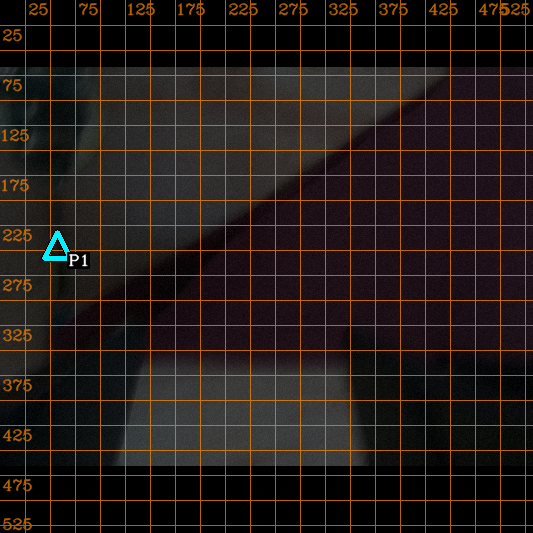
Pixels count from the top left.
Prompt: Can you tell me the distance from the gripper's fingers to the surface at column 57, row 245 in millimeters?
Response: 88

